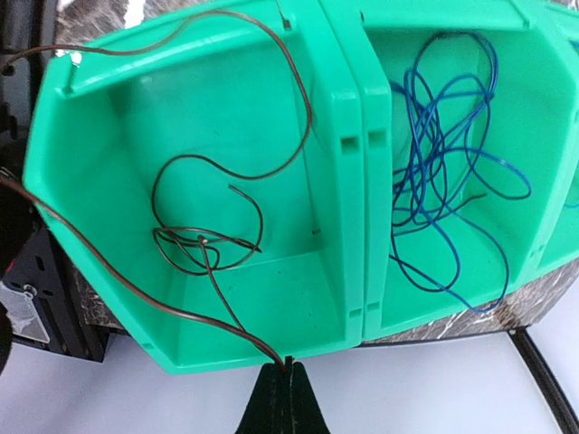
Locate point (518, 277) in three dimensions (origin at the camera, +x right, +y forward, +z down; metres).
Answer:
(0.154, 0.158, 0.039)

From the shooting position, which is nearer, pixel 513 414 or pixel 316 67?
pixel 316 67

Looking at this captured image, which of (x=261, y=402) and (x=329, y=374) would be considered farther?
(x=329, y=374)

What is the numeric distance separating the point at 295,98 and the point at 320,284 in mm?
115

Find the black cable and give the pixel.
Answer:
(198,240)

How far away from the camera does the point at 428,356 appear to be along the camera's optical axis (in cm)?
41.3

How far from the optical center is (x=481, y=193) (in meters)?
0.186

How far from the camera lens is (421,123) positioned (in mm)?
168

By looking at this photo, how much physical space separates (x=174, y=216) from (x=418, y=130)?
162 millimetres

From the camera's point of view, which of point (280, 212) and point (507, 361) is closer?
point (280, 212)

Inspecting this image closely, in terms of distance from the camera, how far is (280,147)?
17.3cm

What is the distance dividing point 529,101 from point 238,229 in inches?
7.57

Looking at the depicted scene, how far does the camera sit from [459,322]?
335 mm

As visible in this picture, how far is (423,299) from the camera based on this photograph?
0.552 ft

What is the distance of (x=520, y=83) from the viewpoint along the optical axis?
0.401 feet

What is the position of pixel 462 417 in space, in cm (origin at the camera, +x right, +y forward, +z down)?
(26.1, 32.9, 28.7)

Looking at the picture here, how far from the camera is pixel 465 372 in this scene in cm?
40.1

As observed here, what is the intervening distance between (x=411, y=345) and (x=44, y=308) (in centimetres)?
48.0
